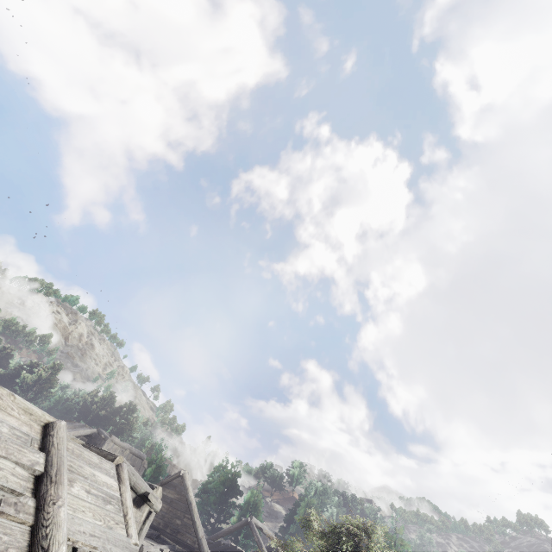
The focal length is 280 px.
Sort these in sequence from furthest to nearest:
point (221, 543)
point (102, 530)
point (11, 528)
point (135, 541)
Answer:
1. point (221, 543)
2. point (135, 541)
3. point (102, 530)
4. point (11, 528)

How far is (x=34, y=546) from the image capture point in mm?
4605

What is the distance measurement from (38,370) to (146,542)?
5651 cm

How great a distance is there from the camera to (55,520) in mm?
5008

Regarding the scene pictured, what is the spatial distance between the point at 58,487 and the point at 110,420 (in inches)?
3197

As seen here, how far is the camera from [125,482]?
7988 mm

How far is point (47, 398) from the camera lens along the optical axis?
184 ft

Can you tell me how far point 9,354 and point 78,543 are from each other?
81.2m

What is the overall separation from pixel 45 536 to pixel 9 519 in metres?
0.68

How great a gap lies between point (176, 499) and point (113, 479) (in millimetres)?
11992

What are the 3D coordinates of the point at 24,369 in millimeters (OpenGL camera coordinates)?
(-49902, -18574, -54781)

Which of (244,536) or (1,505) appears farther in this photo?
(244,536)

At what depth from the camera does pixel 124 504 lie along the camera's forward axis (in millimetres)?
7355

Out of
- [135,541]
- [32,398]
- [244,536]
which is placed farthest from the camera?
[32,398]

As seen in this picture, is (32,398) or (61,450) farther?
(32,398)

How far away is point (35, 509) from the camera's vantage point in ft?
17.0

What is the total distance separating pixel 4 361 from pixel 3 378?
40.6 feet

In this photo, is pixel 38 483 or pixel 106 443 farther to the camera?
pixel 106 443

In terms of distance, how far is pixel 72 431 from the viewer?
78.4 ft

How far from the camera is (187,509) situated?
1603 cm

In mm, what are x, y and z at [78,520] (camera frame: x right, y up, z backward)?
(-4160, -5139, -5801)

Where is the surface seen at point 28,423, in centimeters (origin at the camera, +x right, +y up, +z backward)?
(-610, -365, -681)

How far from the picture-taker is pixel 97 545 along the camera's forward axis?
572 centimetres
